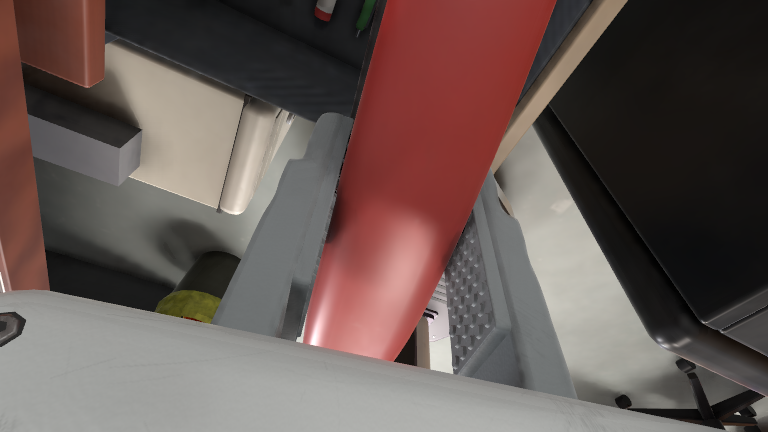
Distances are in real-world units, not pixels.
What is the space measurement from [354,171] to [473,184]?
2.9 cm

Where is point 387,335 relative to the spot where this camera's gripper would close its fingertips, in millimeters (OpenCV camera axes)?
(-5, 64, -22)

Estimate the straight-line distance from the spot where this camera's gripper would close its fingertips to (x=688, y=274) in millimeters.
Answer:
188

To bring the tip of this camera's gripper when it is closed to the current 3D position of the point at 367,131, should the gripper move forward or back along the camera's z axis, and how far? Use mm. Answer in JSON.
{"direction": "back", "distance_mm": 56}

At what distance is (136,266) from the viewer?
50.96 inches

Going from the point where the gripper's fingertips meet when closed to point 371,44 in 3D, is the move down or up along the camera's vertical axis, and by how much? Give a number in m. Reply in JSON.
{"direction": "up", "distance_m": 0.025}

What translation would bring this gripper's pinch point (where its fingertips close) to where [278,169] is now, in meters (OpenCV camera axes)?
(-0.284, -0.096, 0.885)

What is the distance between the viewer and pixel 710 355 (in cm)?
21.8

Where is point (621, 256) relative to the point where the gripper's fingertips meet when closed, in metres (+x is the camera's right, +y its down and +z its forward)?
(0.152, 0.053, 0.116)

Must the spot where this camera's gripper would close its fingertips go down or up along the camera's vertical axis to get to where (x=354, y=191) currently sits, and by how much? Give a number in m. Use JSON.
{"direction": "down", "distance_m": 0.021}

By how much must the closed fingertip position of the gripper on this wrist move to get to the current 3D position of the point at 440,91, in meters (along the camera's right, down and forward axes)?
(0.006, 0.000, -0.061)

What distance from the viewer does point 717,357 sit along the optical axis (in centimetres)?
21.8

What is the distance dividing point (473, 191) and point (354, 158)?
0.030 meters

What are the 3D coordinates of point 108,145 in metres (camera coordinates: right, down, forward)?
(-0.321, -0.082, 0.456)

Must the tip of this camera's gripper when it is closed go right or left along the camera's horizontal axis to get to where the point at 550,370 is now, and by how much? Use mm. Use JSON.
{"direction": "right", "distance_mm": 24}

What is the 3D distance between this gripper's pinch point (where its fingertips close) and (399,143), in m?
0.057

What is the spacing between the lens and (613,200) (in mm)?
293

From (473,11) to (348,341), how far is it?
9.7 cm

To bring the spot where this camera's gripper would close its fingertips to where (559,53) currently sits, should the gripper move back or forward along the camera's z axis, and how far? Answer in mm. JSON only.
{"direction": "forward", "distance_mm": 130}

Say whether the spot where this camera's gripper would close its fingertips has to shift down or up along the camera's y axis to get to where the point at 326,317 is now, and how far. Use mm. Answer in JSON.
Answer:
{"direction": "down", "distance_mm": 57}
